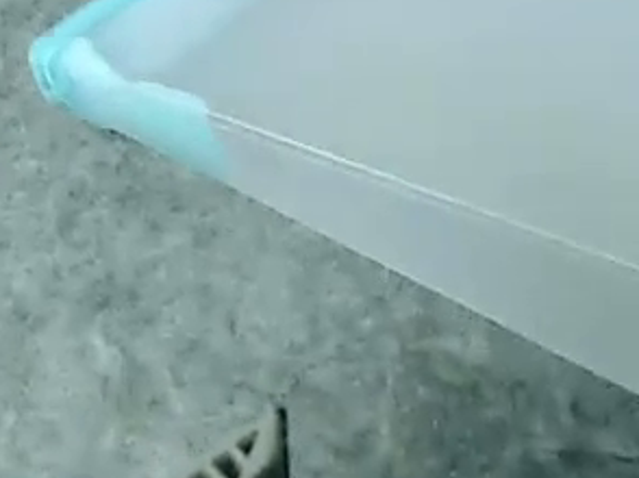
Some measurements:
Please report the distance between the lens and the spot at pixel 253,70. Answer: 23.9 cm
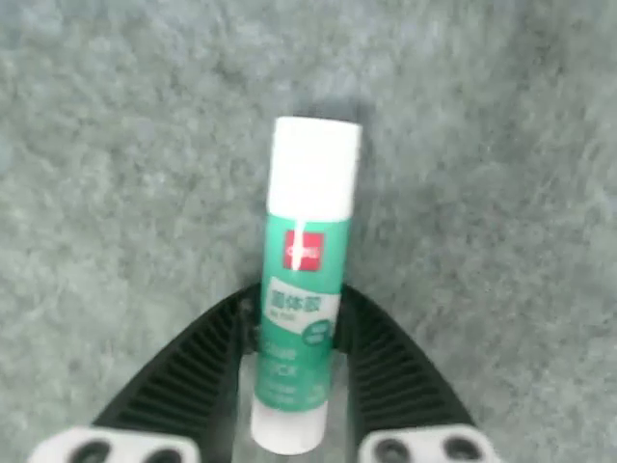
Please report the distance between the lens and the spot at pixel 303,122. Answer: 9.7 cm
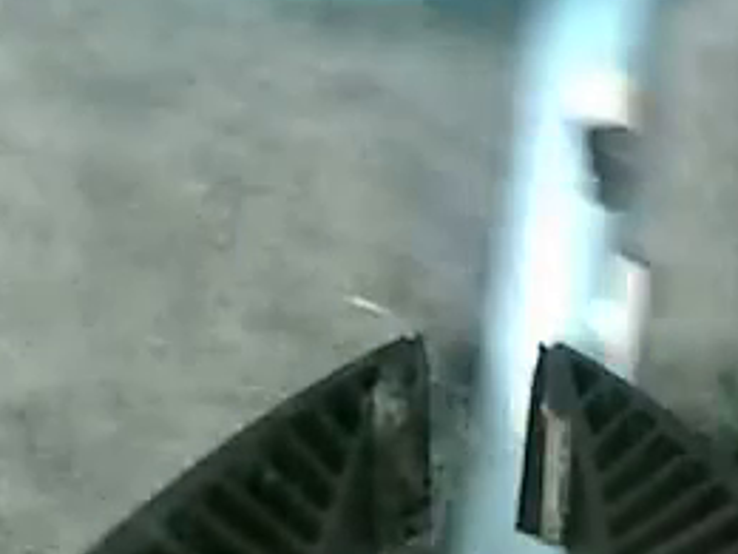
Please report the distance between the lens and the spot at pixel 458,487. Answer: 13.4 cm
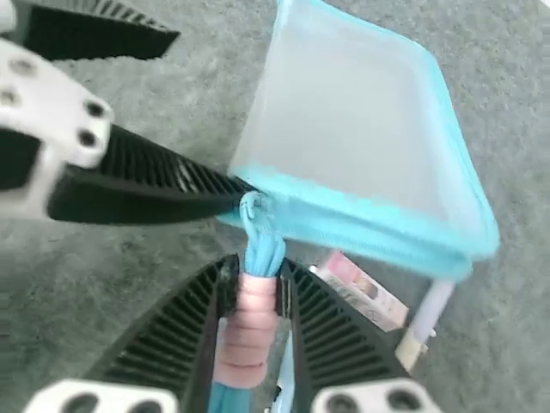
Please report the distance between the lens and the spot at pixel 133,111. Answer: 26.3 cm
